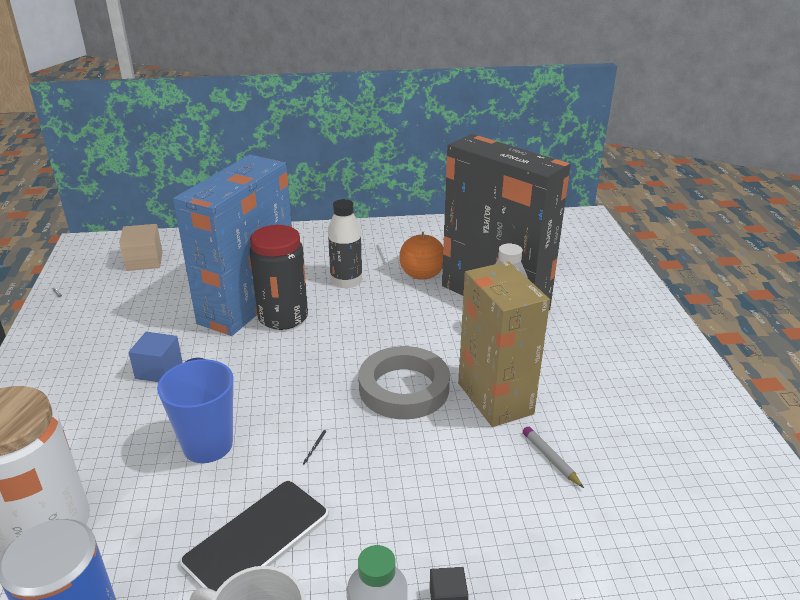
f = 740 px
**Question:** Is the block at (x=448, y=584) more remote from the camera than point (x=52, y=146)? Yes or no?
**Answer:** No.

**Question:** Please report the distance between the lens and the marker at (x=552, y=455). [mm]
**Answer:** 825 mm.

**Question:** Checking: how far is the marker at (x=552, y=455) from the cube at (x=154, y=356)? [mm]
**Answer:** 496 mm.

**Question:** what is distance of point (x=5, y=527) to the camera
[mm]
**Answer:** 690 mm.

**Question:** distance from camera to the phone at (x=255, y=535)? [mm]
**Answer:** 737 mm.

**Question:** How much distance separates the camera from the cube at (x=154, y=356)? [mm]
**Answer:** 920 mm.

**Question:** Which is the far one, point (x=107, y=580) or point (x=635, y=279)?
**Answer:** Point (x=635, y=279).

